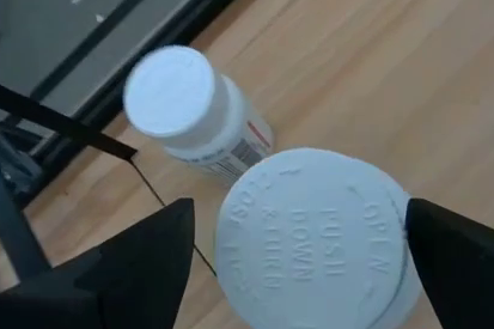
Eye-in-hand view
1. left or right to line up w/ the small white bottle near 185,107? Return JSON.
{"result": "left"}
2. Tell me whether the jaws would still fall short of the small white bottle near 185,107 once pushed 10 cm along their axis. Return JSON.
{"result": false}
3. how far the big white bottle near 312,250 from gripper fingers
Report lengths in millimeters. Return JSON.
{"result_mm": 14}
